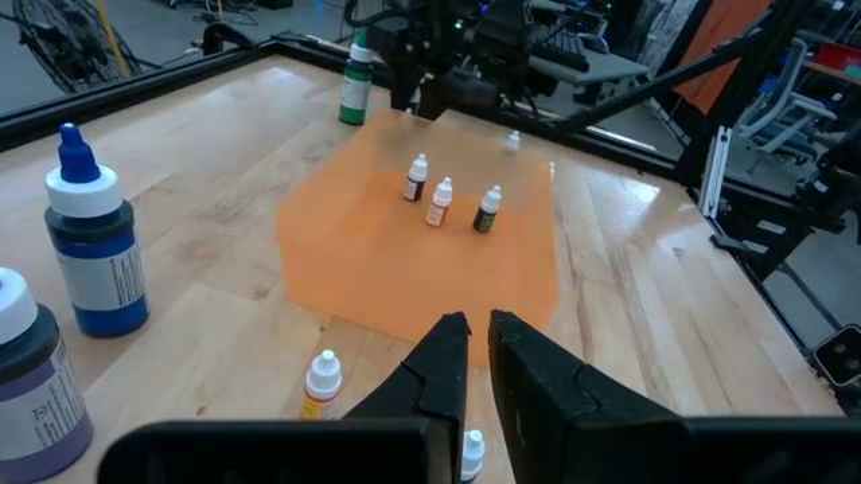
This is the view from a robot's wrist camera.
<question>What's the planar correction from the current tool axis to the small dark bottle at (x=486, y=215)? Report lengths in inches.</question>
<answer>Right 1.6in, down 2.5in.</answer>
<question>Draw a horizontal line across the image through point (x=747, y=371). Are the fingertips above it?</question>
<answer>Yes.</answer>
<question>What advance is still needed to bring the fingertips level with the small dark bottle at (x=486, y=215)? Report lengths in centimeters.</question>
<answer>~31.7cm.</answer>
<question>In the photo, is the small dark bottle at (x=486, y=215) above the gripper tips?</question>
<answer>Yes.</answer>
